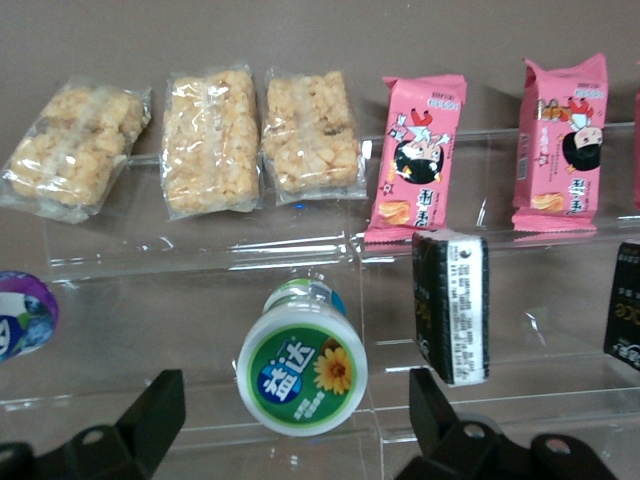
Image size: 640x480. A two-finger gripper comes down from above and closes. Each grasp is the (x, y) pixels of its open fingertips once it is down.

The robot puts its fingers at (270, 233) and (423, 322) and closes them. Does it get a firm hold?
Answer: No

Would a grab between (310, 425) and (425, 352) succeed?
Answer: No

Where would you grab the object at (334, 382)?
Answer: [[225, 345], [381, 354]]

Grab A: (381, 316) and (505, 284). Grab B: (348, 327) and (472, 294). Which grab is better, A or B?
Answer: A

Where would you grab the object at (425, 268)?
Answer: [[393, 304], [493, 294]]

